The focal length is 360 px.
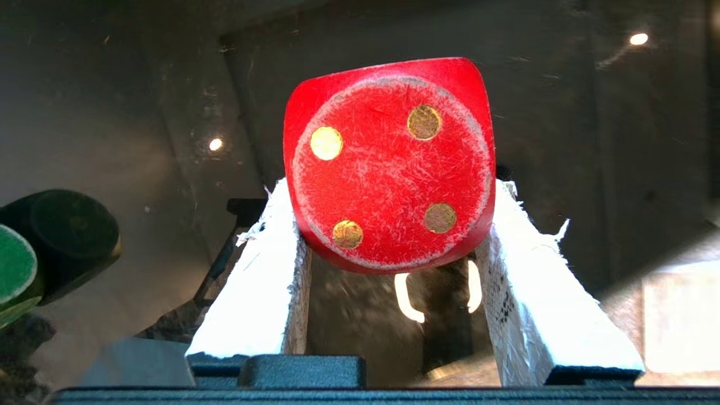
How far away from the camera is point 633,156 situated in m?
0.503

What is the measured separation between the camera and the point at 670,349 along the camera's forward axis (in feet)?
1.965

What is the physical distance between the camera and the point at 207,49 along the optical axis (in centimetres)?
24.4

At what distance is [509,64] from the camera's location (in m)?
0.510

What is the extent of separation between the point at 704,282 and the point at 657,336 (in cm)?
11.3

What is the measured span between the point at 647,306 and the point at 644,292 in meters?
0.027

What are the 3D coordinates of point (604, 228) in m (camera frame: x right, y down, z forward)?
(0.345, 0.032, 0.505)

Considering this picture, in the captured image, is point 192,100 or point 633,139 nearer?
point 192,100

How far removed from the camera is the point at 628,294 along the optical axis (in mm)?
588

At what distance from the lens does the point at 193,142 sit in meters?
0.243

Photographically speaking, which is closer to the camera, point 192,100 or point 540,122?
point 192,100

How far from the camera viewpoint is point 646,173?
0.495 meters

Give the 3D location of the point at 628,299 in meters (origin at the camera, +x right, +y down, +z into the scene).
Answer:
(0.441, 0.153, 0.589)

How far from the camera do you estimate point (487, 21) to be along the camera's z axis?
517 millimetres

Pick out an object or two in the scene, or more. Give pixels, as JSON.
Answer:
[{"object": "red die", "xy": [391, 163]}]

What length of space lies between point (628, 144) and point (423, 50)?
1.044ft

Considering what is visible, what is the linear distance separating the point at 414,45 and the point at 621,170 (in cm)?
34.4

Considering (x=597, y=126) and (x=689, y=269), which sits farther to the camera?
(x=689, y=269)
